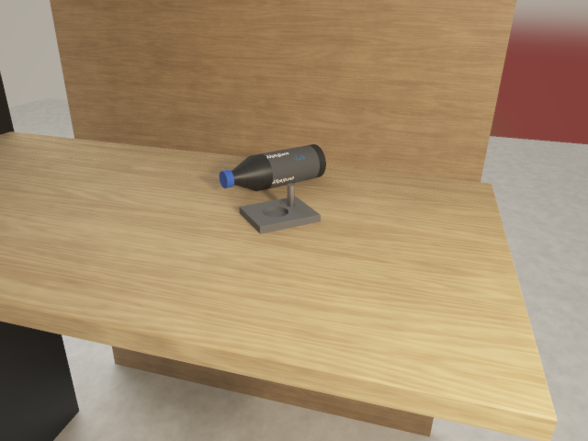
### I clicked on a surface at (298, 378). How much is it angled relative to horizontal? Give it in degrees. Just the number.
90

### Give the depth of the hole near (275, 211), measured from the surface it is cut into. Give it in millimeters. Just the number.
7

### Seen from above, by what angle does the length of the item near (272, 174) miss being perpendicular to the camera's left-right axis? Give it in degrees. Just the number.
54

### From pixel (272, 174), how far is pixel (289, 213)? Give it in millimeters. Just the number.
115

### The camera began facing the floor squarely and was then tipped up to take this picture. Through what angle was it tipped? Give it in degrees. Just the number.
65

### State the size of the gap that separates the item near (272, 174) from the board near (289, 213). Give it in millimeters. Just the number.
51

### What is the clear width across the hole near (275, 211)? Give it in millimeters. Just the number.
41

